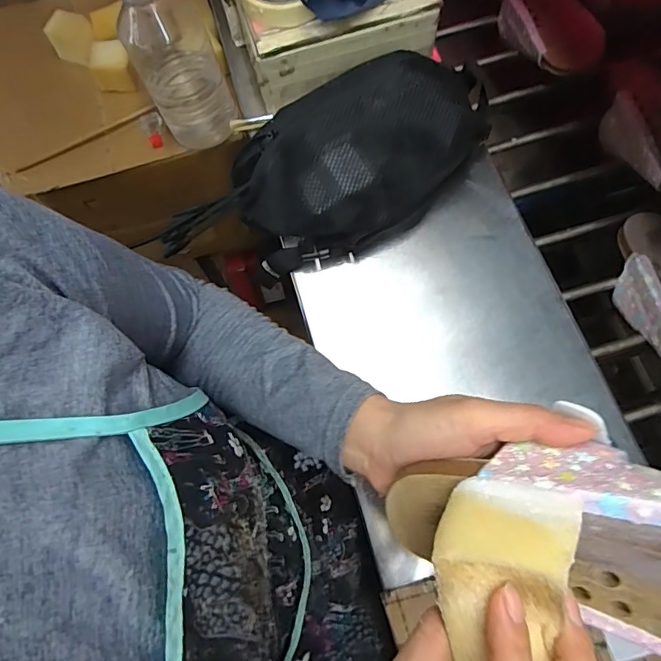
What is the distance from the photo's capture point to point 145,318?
290mm

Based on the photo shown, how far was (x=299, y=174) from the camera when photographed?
451mm

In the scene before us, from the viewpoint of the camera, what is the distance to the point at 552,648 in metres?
0.201

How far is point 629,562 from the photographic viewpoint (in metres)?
0.223

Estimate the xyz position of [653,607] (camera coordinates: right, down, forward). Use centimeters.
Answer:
(14.2, 12.1, 22.7)

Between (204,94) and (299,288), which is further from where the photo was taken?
(204,94)

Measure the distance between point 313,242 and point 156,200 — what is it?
331mm

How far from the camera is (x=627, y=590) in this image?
0.750ft

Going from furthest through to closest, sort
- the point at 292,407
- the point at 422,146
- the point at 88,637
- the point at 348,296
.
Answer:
the point at 348,296
the point at 422,146
the point at 292,407
the point at 88,637

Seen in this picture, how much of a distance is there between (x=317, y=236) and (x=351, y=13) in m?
0.218

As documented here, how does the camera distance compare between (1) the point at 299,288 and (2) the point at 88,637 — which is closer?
(2) the point at 88,637

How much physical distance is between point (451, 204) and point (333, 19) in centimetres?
21.2

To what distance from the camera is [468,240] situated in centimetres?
48.3

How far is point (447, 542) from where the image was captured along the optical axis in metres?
0.209

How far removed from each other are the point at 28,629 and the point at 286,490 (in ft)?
0.888

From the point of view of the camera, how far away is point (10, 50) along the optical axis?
2.175 ft

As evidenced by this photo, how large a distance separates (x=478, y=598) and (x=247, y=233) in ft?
2.562

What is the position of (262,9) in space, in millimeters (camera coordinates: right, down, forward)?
(-66, -311, 456)

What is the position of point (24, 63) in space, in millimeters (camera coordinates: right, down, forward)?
(-432, -379, 666)

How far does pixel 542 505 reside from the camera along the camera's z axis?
21.7cm

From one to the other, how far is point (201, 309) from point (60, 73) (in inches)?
21.96

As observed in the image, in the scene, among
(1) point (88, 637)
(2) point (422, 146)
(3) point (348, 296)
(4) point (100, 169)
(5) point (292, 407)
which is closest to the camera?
(1) point (88, 637)

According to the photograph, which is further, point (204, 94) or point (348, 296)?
point (204, 94)
